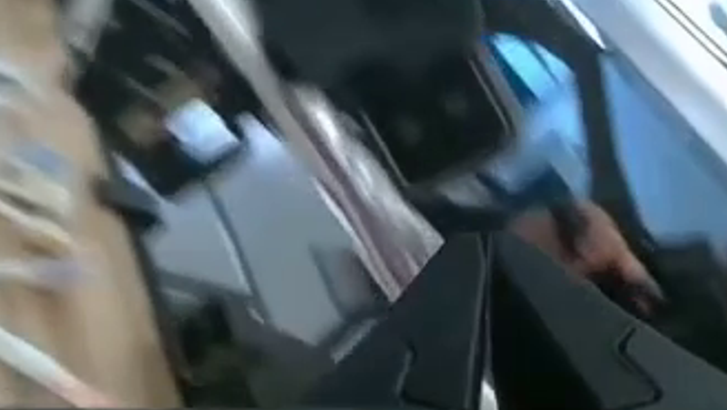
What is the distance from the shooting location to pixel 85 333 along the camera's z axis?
1.388 feet

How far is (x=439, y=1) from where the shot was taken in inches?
7.71

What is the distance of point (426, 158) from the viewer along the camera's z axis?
254 millimetres

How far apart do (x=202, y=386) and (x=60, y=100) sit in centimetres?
25.5

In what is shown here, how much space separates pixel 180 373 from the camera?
45.4 cm

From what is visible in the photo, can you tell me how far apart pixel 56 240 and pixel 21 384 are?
104 mm

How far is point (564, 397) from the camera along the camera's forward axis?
0.070m

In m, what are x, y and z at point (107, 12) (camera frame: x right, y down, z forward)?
(-0.258, -0.197, 0.737)

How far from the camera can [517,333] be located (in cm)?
8.5

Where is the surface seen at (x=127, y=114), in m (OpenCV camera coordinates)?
(-0.081, -0.032, 0.253)

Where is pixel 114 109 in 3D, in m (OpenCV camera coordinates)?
(-0.085, -0.033, 0.254)

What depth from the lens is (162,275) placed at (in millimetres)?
519

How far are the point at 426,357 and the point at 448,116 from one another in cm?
19.0

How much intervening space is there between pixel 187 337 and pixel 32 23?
1.020ft

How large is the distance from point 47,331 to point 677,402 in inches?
15.63

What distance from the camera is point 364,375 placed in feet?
0.212

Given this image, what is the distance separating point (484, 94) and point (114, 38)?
0.603 metres

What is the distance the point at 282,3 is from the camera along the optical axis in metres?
0.171
